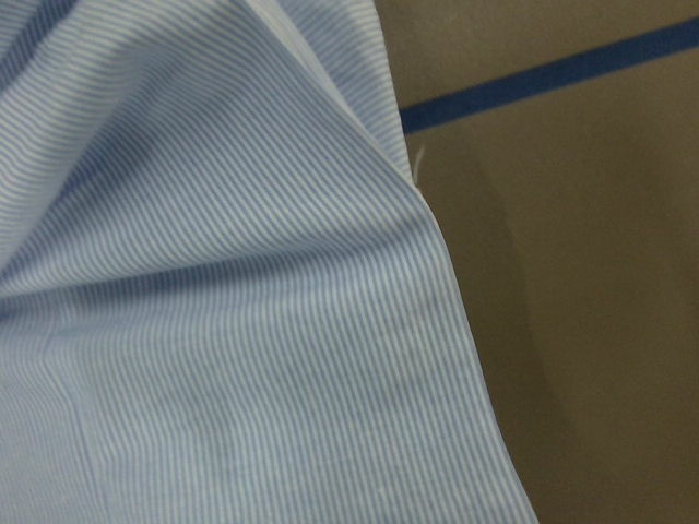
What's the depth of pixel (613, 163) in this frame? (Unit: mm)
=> 180
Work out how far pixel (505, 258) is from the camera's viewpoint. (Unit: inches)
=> 7.4
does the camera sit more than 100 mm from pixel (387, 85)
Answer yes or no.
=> Yes
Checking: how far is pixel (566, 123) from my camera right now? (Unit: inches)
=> 7.1
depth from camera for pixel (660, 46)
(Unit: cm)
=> 17.6
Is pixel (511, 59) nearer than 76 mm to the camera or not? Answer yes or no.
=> No
